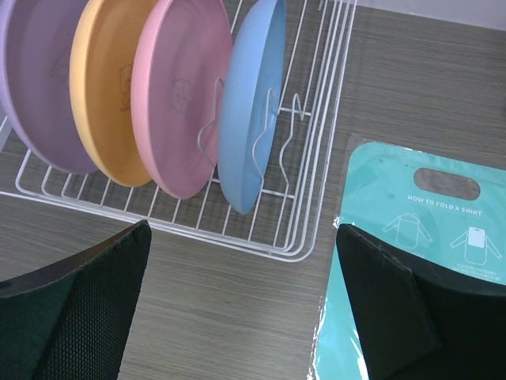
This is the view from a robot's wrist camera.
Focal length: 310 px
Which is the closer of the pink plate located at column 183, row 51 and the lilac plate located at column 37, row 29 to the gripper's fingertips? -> The pink plate
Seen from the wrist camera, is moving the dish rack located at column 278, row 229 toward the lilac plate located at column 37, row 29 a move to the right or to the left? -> Left
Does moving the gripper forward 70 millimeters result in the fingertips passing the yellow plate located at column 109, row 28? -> Nope
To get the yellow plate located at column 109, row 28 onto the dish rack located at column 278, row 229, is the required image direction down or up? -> Down
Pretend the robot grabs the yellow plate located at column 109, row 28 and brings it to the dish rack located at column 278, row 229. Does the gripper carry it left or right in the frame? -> Right
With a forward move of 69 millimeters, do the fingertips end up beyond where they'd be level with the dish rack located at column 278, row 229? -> Nope
